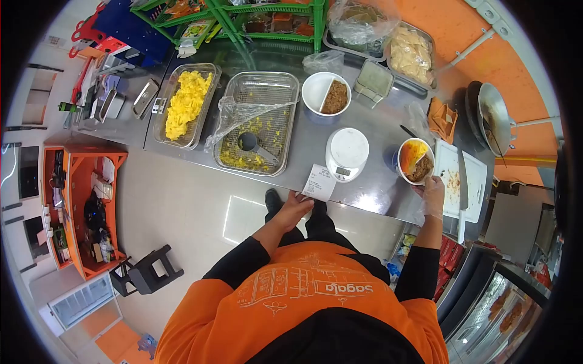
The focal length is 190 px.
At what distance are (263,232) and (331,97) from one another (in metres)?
0.405

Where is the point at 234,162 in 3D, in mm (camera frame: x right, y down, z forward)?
(-146, -80, 525)

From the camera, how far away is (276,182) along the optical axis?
561 millimetres

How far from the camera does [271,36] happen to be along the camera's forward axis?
442 millimetres

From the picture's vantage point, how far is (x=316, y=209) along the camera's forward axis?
122.8 cm

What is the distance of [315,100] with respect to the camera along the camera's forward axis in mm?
462

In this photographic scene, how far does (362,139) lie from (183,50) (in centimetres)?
70.6

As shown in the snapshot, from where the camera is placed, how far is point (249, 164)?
514 mm

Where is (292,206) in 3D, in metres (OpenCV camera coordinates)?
(0.020, 0.045, 0.524)

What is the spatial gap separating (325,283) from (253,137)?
0.392 m

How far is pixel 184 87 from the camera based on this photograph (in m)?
0.503

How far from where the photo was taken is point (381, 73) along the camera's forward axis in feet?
1.344

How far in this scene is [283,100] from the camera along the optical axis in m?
0.504

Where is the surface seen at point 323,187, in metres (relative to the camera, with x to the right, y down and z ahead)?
(0.110, -0.008, 0.520)

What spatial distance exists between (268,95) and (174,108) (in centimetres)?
33.1

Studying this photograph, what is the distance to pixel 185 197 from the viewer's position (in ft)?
4.567

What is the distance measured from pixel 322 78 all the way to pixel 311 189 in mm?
318

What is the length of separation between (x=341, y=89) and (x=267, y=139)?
25.5 centimetres
